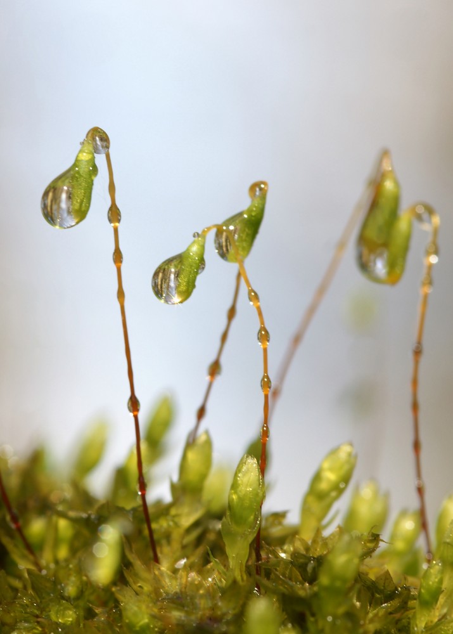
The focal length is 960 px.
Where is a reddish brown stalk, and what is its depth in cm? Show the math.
Location: (127, 350)
Endpoints: (108, 151), (156, 563)
Size in the image = sqrt((156 - 108)^2 + (563 - 151)^2) = 415 px
Real size ≈ 1.2 cm
Distance from the camera = focal length * real size / size in the image = 960 * 1.2 / 415 = 2.8 cm
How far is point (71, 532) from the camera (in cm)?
3.2
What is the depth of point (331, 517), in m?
0.03
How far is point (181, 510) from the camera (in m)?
0.03
